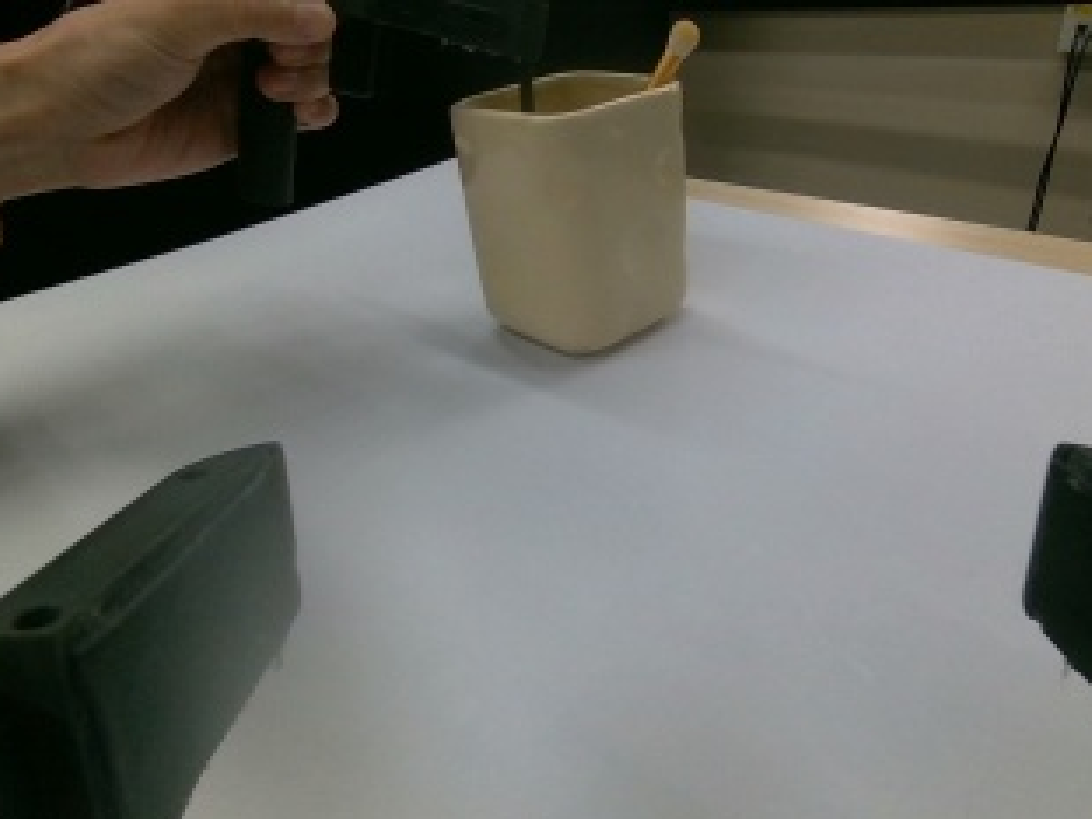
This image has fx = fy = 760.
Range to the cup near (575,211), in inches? 12
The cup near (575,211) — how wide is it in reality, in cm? 10
